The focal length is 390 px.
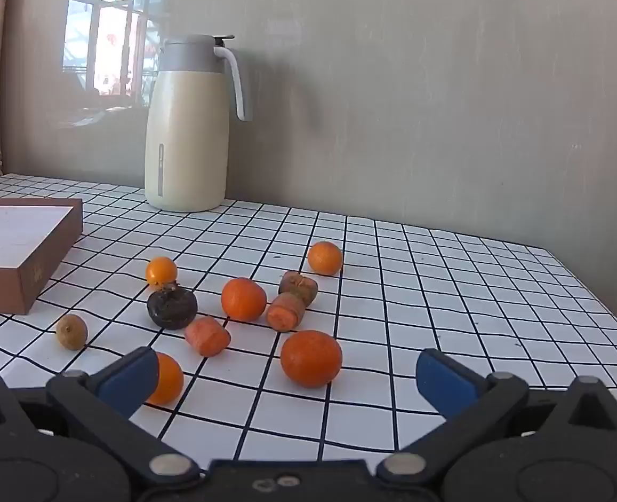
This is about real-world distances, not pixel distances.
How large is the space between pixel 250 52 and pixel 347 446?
0.633 m

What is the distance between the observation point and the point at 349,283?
44.6cm

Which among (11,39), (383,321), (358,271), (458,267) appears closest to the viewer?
(383,321)

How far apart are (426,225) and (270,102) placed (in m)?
0.352

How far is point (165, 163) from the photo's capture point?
564mm

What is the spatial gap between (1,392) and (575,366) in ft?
1.420

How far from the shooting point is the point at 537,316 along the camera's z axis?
414 millimetres

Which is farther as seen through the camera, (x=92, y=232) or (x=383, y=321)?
(x=92, y=232)

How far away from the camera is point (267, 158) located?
0.696 m

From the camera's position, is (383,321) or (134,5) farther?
(134,5)

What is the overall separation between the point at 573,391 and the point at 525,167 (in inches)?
26.96

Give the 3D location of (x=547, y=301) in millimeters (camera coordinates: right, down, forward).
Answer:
(317, 65, 458)

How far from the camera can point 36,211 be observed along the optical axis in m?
0.449

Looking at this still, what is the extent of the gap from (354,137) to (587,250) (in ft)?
1.728

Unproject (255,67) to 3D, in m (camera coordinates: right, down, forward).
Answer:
(-0.089, -0.321, 0.642)

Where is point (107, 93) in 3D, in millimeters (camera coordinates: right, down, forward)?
(-398, -319, 684)

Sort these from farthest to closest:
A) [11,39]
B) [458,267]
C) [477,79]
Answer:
[11,39], [477,79], [458,267]

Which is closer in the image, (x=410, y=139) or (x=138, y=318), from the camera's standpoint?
(x=138, y=318)

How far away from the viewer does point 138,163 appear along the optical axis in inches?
28.63

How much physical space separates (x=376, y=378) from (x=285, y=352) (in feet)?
0.255

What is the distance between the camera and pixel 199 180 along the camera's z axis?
0.587m

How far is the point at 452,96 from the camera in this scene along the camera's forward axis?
2.034 ft

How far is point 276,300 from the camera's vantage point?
1.115 ft
